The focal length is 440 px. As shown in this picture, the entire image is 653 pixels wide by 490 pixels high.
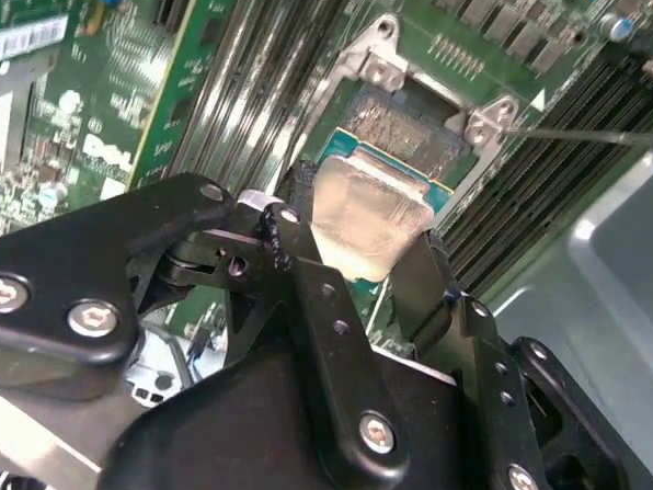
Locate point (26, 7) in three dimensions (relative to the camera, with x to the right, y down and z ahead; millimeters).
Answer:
(-75, -59, 108)

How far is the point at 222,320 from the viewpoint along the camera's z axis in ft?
0.780

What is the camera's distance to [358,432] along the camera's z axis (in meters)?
0.060

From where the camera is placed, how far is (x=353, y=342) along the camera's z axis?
0.253 feet

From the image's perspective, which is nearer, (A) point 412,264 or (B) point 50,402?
(B) point 50,402

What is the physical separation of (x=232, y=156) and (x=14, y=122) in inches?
3.31

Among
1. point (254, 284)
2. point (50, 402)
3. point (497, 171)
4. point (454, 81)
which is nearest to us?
point (50, 402)

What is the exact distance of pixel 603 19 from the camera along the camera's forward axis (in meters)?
0.148

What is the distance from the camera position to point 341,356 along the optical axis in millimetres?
72

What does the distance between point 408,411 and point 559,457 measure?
42 mm

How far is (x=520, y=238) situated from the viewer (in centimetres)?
20.0

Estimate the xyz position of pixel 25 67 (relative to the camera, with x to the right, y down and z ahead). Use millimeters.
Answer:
(-88, -52, 127)

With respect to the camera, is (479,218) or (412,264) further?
(479,218)

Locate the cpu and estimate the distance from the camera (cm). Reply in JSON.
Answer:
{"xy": [369, 217], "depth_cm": 14.6}

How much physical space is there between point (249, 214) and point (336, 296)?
41mm

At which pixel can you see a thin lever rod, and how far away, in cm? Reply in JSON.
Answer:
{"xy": [597, 134], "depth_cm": 17.0}

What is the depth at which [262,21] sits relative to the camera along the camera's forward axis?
15.1 centimetres

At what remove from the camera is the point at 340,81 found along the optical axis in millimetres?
163

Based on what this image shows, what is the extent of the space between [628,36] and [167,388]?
0.300 meters
